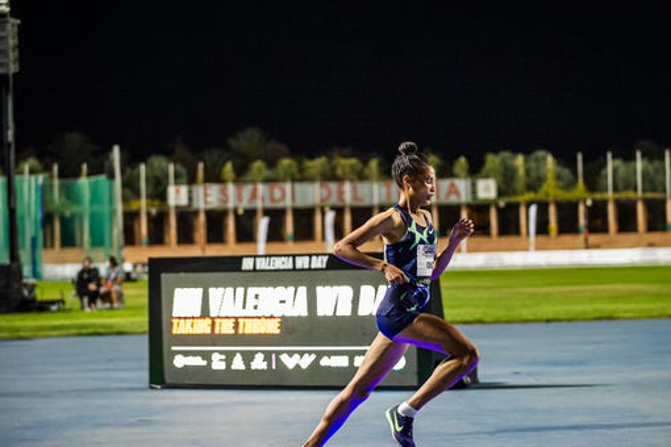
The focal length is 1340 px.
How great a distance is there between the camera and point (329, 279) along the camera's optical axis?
15.1m

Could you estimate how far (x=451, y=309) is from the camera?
3500cm

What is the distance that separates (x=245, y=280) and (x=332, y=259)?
1192 mm

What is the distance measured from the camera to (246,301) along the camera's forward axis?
15.4 metres

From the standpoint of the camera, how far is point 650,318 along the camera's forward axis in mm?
28803

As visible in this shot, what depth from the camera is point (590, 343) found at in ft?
72.3

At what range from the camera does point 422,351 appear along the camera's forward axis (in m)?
14.8

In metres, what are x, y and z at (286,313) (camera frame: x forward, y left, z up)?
(15.15, 0.56, -1.02)

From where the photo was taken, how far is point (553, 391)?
14728 millimetres

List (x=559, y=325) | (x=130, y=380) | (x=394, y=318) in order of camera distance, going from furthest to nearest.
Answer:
(x=559, y=325) > (x=130, y=380) > (x=394, y=318)

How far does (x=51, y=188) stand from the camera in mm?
49902

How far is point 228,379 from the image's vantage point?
1558 centimetres

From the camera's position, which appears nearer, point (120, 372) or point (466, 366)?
point (466, 366)

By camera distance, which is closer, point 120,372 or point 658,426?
point 658,426

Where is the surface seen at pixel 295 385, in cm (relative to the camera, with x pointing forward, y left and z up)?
(1516, 45, -184)

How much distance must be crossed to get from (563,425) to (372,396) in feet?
10.9

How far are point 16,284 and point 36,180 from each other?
7.12 m

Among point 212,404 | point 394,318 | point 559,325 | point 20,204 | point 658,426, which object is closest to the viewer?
point 394,318

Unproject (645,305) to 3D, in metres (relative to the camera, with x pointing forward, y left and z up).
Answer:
(33.57, -7.81, -2.07)

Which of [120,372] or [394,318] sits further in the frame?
[120,372]

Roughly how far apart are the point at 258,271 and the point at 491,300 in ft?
80.8

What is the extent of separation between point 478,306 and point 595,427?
24.6m

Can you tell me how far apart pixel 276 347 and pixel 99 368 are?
5.06 meters
